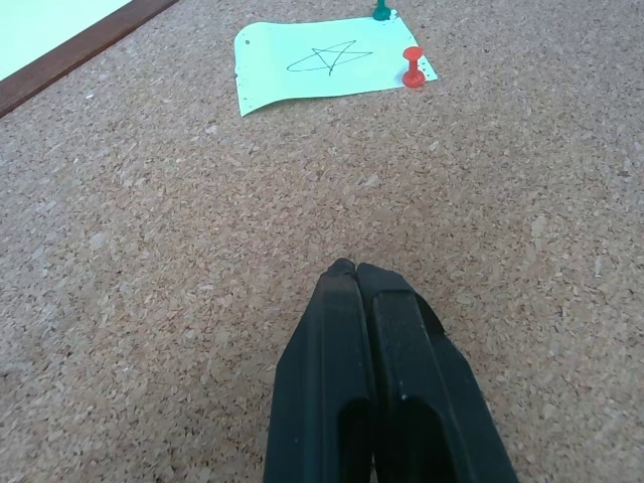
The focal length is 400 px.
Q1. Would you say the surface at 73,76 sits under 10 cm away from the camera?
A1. no

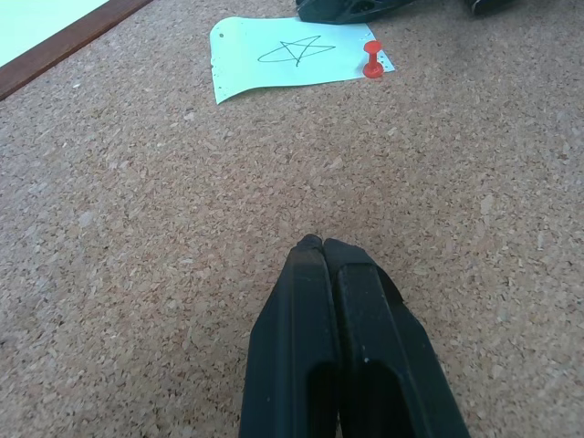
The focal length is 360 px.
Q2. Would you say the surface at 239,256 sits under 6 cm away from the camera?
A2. no

